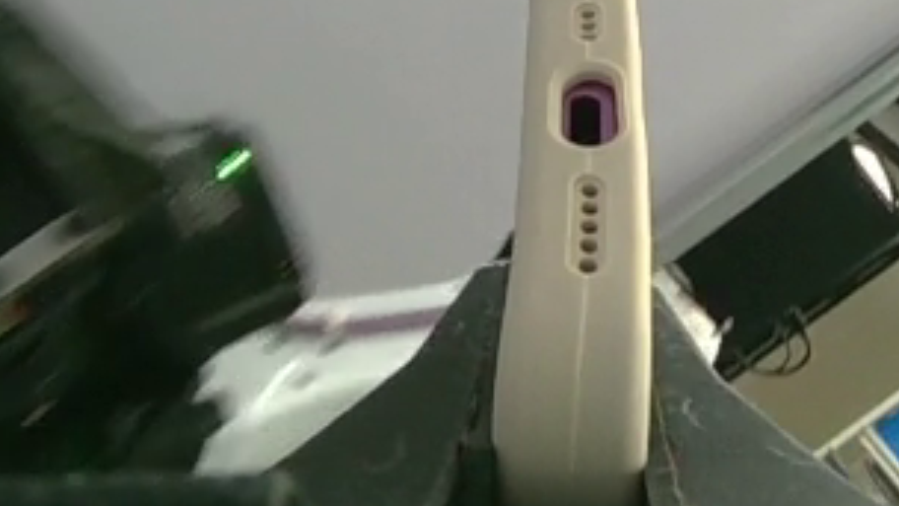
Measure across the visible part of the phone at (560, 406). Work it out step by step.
Actual size ≈ 1.2 cm
Opposite edges: (495, 405), (649, 408)
Size in the image = √((649 - 495)² + (408 - 405)²) = 154 px
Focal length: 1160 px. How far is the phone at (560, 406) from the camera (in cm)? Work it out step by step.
Distance from the camera = focal length × actual size / size in the image = 1160 × 1.2 / 154 = 9.0 cm
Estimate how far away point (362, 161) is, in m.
0.837
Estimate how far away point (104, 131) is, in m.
0.228
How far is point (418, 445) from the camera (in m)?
0.088
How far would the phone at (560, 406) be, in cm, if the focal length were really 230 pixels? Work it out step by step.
Distance from the camera = focal length × actual size / size in the image = 230 × 1.2 / 154 = 1.8 cm
